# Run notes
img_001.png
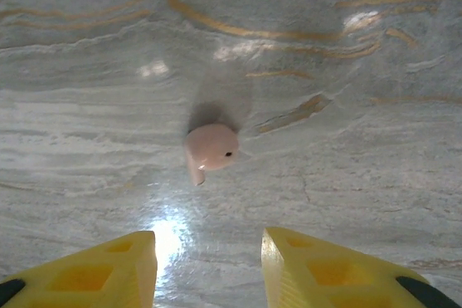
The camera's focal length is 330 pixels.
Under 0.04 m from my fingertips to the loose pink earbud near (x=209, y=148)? Yes.
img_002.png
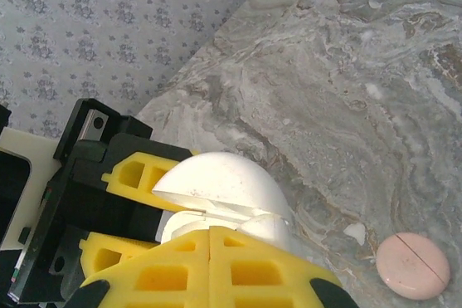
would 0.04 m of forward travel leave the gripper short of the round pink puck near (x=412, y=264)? Yes.
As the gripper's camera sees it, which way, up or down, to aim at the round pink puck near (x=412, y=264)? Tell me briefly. Should be down.
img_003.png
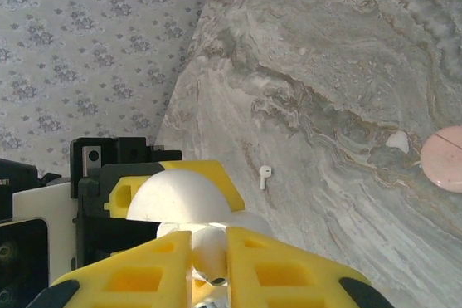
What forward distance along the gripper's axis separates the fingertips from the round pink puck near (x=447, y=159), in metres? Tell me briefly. 0.13 m in the pointing direction.
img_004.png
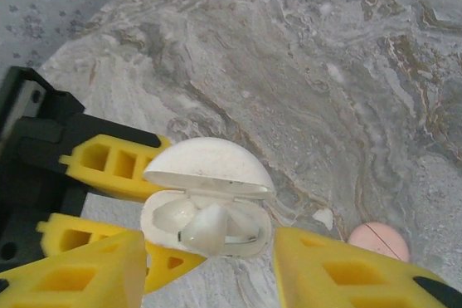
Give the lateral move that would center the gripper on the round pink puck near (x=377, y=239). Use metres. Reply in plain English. For the round pink puck near (x=377, y=239): 0.15 m to the right.
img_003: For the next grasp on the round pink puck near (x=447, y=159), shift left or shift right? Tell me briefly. For the round pink puck near (x=447, y=159), it's right.
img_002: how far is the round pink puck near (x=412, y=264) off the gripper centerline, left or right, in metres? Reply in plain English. Roughly 0.16 m to the right for the round pink puck near (x=412, y=264).
